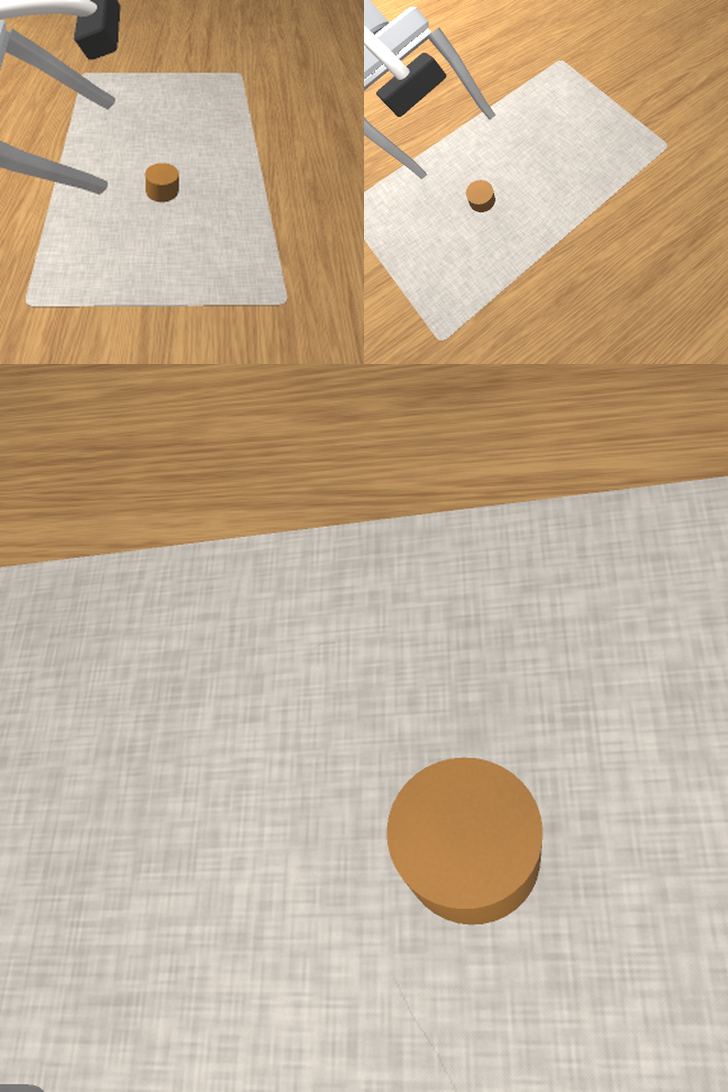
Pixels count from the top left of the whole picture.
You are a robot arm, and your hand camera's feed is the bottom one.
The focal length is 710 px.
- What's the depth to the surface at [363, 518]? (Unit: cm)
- 22.9 centimeters
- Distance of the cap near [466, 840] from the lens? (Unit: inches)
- 6.1 inches
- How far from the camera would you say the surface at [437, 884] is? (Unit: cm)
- 15.3 centimeters
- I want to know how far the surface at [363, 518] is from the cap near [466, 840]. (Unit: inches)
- 4.7 inches
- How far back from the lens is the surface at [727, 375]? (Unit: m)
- 0.222 meters
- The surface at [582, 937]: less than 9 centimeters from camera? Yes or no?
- No
